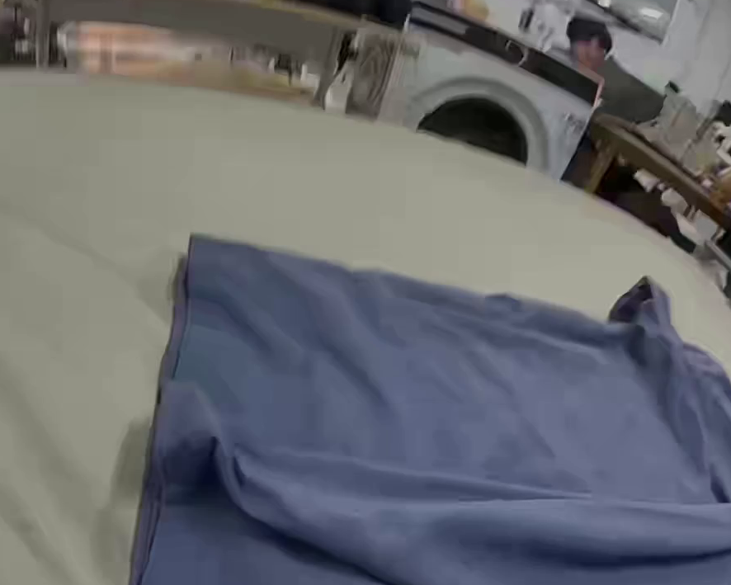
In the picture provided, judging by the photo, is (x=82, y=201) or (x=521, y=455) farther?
(x=82, y=201)

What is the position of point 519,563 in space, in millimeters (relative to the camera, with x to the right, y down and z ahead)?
(85, 127, 205)

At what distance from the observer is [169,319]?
249 millimetres

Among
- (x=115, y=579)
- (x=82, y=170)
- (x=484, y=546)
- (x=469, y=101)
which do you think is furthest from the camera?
(x=469, y=101)

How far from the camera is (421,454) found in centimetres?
24.0

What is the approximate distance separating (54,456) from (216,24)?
104.4 cm

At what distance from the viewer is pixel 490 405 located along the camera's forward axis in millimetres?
294

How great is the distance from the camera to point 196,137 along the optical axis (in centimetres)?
51.1

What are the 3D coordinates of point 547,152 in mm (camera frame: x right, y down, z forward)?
(544, -421, 1330)

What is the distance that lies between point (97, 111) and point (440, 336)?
50.3cm

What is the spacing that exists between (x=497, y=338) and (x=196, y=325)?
0.696 ft

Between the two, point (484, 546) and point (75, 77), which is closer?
point (484, 546)

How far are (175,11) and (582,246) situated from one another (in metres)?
0.90

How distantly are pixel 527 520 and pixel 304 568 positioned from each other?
0.12m

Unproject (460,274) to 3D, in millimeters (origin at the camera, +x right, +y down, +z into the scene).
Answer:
(86, -18, 428)

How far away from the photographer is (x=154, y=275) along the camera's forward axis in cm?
27.5

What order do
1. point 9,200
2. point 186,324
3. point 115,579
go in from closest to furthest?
1. point 115,579
2. point 186,324
3. point 9,200

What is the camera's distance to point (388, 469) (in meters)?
0.21

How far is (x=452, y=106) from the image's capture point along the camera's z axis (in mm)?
1246

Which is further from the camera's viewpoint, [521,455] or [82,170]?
[82,170]

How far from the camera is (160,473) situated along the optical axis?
0.562 feet

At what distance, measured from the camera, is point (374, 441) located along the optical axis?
0.766 feet

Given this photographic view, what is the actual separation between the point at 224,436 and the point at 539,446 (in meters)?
0.20
